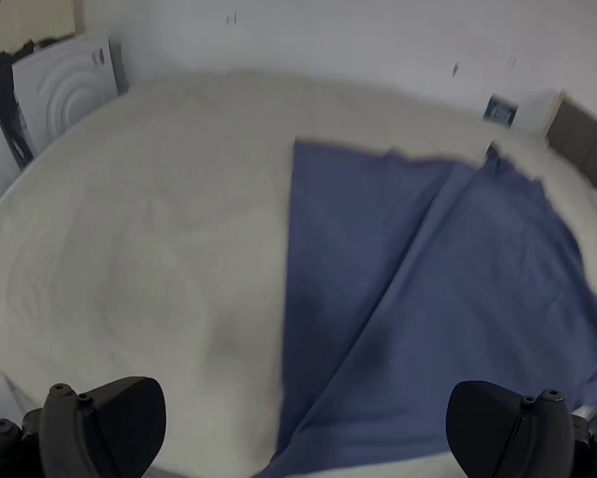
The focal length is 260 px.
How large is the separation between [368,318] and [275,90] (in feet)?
2.377

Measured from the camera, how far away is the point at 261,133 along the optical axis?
0.477 metres

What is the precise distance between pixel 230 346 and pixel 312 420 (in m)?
0.098

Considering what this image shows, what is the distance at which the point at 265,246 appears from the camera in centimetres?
29.3

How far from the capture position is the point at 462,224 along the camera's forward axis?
0.339 metres

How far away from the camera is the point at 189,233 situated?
302 mm

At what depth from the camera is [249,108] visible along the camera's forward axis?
578mm

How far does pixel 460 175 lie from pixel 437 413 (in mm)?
430

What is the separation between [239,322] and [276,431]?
10.6cm

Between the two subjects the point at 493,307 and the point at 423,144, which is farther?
the point at 423,144

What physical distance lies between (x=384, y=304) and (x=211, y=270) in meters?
0.187

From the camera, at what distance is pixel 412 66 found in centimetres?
87.2

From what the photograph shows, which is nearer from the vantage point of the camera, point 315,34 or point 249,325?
point 249,325

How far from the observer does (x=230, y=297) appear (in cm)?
24.8

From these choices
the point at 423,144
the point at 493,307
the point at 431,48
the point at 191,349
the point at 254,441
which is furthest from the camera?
the point at 431,48

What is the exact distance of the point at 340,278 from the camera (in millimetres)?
268

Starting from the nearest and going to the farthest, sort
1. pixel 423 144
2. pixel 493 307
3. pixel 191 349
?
pixel 191 349 → pixel 493 307 → pixel 423 144

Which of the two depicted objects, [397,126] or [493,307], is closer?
[493,307]

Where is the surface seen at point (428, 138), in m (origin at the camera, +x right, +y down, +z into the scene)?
(0.309, -0.246, 0.540)

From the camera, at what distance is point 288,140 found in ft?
1.515

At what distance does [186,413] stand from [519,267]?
0.461 metres

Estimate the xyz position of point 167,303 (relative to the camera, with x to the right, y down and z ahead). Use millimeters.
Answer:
(-136, 65, 239)

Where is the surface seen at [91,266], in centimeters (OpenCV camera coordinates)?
(-26.6, 3.1, 26.1)
